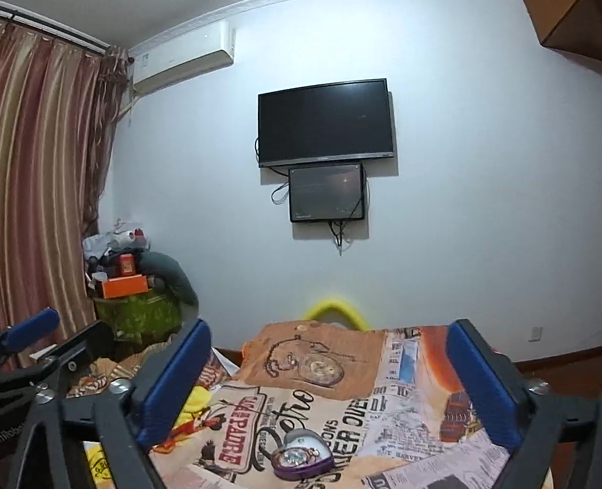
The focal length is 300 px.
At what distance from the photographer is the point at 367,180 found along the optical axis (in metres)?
1.551

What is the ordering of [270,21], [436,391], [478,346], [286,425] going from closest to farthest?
[478,346] → [286,425] → [436,391] → [270,21]

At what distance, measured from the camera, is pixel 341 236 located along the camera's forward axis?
1.621 m

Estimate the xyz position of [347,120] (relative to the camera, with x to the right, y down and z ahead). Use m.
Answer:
(0.236, -0.648, 1.472)

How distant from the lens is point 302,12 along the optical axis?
1.543 metres

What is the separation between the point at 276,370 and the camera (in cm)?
78.1

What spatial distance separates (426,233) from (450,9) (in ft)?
4.744

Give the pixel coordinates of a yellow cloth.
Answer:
(193,402)

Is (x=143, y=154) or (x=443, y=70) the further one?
(x=143, y=154)

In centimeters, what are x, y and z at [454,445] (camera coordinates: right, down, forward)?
(26.6, 36.6, 40.4)

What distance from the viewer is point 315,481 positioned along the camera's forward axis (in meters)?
0.356

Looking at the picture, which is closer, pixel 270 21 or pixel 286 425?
pixel 286 425

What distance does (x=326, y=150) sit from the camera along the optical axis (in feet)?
4.984

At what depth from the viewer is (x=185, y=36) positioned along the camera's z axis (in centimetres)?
162.9

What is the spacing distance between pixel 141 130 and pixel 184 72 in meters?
0.554

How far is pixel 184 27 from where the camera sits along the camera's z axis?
1732 millimetres

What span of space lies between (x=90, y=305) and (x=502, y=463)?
211.9 centimetres

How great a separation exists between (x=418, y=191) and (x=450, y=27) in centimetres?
108.0
